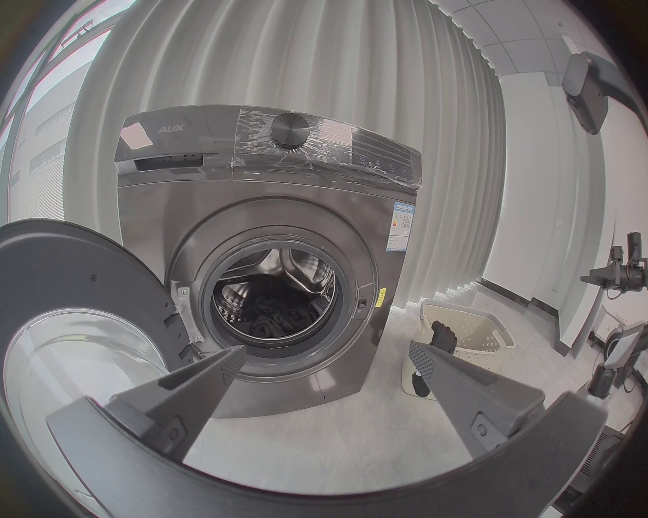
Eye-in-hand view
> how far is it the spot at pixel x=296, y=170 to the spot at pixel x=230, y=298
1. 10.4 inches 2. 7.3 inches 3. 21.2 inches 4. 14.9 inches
3
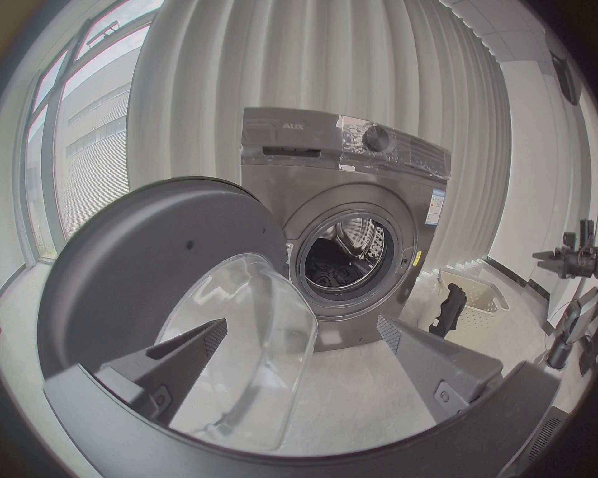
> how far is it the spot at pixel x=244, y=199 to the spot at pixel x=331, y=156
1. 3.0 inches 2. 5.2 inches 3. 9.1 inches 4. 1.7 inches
3
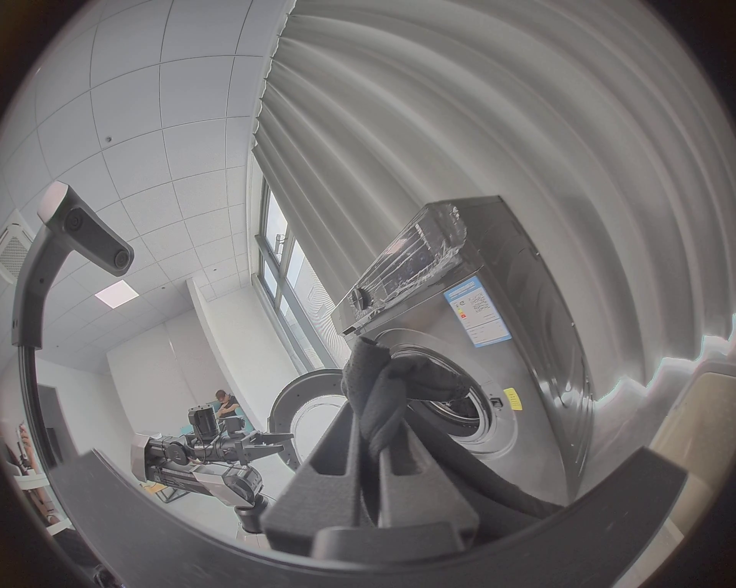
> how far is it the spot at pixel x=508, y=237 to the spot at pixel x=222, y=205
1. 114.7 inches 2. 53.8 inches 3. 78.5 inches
1
